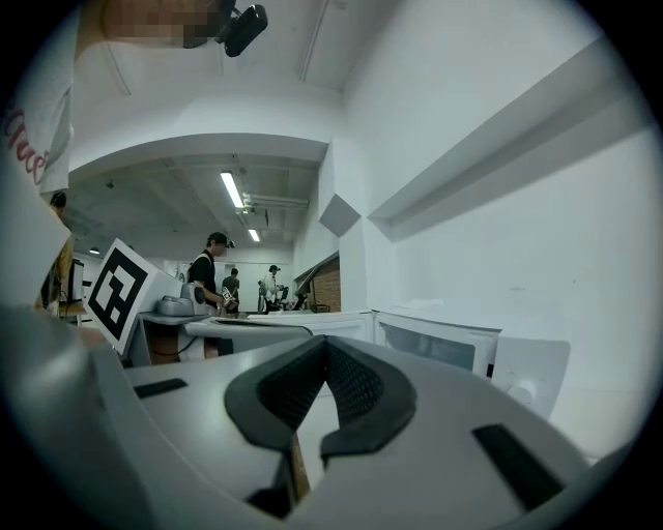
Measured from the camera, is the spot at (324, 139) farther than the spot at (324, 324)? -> Yes.
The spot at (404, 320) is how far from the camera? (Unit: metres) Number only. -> 0.34
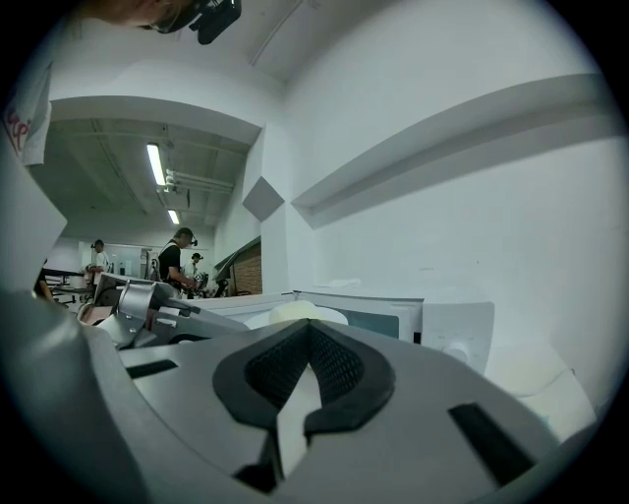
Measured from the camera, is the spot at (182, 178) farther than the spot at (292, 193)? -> Yes.
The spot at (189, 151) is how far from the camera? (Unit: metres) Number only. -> 1.95
